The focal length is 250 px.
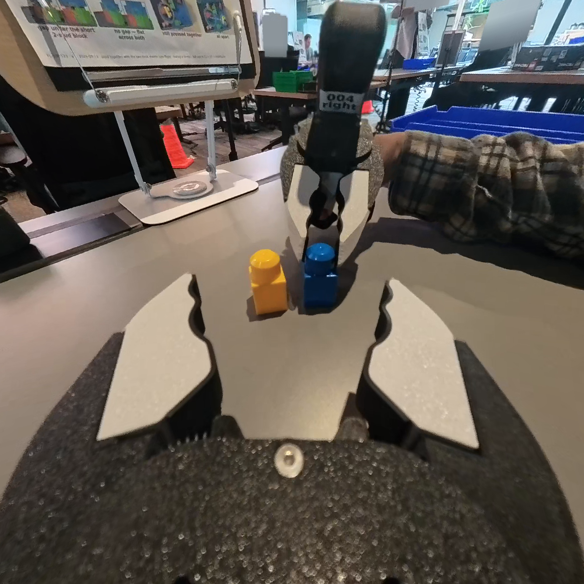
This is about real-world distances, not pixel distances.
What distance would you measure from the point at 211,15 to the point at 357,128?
12.35 inches

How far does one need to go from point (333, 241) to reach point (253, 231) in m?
0.12

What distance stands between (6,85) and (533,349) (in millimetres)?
1283

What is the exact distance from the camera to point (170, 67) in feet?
1.10

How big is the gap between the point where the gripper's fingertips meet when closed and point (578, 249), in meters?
0.33

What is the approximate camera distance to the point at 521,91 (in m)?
1.25

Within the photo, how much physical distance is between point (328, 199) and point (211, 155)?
344 millimetres

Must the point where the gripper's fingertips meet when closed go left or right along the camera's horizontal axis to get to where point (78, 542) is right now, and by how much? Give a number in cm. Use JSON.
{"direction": "left", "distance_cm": 3.3}

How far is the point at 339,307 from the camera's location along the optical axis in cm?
24.8

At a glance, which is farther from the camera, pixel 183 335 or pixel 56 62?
pixel 56 62

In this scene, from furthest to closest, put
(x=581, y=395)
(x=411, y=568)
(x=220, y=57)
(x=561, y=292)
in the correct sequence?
(x=220, y=57) > (x=561, y=292) > (x=581, y=395) > (x=411, y=568)

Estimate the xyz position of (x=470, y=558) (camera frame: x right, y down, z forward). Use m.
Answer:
(0.028, 0.042, 0.039)

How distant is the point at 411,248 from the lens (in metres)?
0.32

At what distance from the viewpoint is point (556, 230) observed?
252 mm

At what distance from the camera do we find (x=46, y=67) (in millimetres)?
265

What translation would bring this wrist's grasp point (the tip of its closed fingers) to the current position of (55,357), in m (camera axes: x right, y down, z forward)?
(-0.205, 0.067, 0.070)

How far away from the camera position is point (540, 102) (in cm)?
124.3

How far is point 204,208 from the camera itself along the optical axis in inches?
16.50

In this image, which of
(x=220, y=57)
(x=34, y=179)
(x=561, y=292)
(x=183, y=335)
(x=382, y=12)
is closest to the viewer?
(x=183, y=335)

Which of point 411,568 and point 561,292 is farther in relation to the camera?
point 561,292

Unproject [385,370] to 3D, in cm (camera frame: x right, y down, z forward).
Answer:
(2.8, 2.4, 7.4)

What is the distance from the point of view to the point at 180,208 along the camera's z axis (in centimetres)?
41.4

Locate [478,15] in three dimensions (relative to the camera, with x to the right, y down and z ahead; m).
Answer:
(2.961, -4.395, 3.888)

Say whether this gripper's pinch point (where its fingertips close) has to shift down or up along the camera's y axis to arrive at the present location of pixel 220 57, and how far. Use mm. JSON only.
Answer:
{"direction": "up", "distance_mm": 345}

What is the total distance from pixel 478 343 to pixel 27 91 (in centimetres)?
52.1

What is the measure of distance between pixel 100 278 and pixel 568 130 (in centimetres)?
77.4

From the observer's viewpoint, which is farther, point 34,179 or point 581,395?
point 34,179
